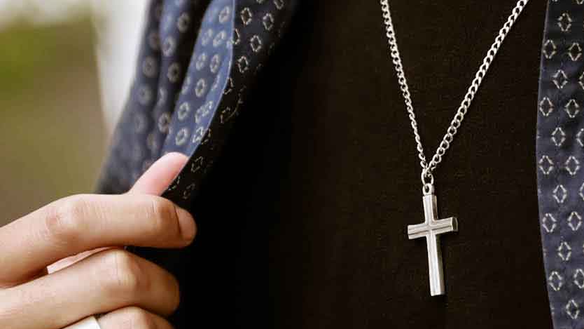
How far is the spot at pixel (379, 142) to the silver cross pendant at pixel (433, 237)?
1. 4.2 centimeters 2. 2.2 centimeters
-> 1
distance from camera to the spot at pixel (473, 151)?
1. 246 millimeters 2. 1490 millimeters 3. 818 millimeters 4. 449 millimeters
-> 4
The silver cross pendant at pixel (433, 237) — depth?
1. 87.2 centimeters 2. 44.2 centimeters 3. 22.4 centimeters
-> 2
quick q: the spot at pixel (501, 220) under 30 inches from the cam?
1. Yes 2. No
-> 1
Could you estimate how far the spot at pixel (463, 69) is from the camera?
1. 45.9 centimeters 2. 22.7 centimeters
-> 1
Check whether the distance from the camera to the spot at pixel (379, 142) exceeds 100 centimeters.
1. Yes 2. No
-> 2
